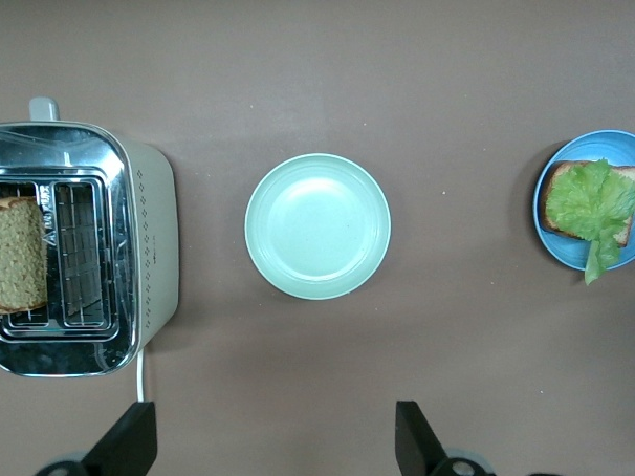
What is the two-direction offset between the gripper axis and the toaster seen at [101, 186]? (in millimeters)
180 millimeters to the left, 109 millimeters up

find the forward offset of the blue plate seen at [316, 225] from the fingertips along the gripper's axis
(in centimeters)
~41.4 centimeters

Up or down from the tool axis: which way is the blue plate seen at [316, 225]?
up

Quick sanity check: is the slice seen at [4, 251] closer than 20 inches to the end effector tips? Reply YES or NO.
YES

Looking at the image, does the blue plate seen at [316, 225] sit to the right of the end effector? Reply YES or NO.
YES

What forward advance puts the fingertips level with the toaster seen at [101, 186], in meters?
~0.226 meters

